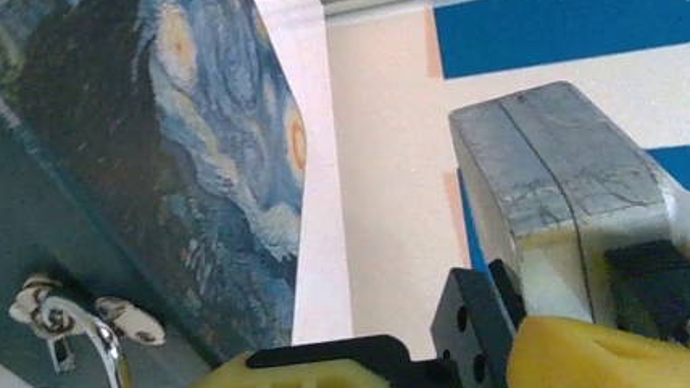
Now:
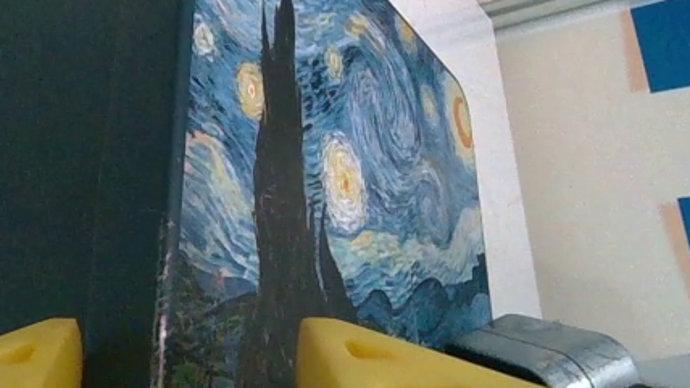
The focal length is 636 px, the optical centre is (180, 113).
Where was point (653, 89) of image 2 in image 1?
[446, 76]
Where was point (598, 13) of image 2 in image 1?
[409, 9]
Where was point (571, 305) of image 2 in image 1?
[371, 259]
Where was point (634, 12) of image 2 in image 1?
[436, 10]
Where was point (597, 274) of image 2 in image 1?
[393, 232]
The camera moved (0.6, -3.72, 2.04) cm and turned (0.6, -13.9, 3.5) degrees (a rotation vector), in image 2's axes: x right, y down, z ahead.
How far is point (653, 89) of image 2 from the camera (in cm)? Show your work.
Match in image 1: (446, 76)
Lens distortion: small
Corrected for the turn = (446, 76) rotated by (-0.6, 13.9, -3.5) degrees = (649, 54)
Shift in y = 54 - 89 = -35 px
Pixels from centre = 54 - 113 = -59 px
Depth = (focal length · move down - pixels from centre · move ahead) / shift = (636 · (-3.72) - (-59) · 2.04) / (-35) = (-2365.92 - (-120.36)) / (-35) = -2245.56 / (-35) = 64.2 cm
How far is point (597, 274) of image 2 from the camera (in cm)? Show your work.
Match in image 1: (393, 232)
Lens distortion: small
Corrected for the turn = (393, 232) rotated by (-0.6, 13.9, -3.5) degrees = (593, 234)
Shift in y = 234 - 274 = -40 px
Pixels from centre = 234 - 113 = 121 px
Depth = (focal length · move down - pixels from centre · move ahead) / shift = (636 · (-3.72) - 121 · 2.04) / (-40) = (-2365.92 - 246.84) / (-40) = -2612.76 / (-40) = 65.3 cm
